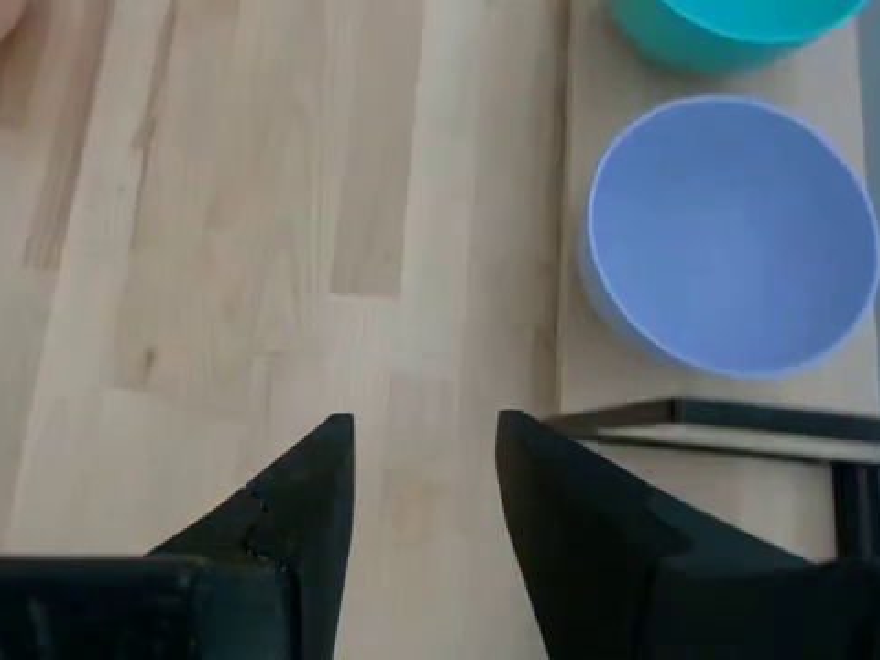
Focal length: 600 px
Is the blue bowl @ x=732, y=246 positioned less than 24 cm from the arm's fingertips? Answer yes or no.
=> No.
